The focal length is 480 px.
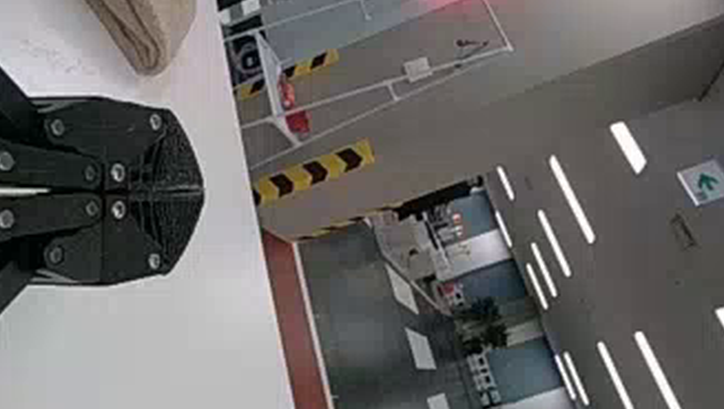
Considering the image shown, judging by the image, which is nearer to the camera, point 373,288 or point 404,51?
point 404,51

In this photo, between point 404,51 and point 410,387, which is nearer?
point 404,51

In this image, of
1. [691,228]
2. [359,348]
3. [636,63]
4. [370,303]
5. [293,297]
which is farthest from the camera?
[370,303]

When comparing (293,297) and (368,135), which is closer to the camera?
(368,135)

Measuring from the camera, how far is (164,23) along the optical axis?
459mm

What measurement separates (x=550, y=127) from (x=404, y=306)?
4855 millimetres

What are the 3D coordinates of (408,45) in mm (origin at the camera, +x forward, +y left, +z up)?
(2544, -249, 855)

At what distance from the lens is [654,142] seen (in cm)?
358.1

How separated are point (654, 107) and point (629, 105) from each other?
0.809 feet

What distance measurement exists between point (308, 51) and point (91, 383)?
8.484 feet

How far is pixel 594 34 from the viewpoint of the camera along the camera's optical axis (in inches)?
88.65

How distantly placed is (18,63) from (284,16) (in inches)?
104.72

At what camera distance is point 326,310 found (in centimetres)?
363.9

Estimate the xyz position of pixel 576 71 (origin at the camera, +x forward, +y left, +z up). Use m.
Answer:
(2.221, -1.007, 0.624)

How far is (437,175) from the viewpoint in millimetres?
2840

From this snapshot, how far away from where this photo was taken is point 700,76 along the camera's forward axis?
2560 mm

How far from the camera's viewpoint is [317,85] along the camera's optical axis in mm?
2625

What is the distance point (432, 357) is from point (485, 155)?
593.6 cm

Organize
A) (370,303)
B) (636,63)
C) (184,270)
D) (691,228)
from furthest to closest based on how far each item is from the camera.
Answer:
1. (370,303)
2. (691,228)
3. (636,63)
4. (184,270)

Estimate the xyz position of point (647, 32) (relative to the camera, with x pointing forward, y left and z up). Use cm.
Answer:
(217.9, -132.4, 80.1)

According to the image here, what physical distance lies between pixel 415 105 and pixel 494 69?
426 millimetres

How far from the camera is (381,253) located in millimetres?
6895

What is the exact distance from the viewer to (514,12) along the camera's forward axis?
2.423 meters
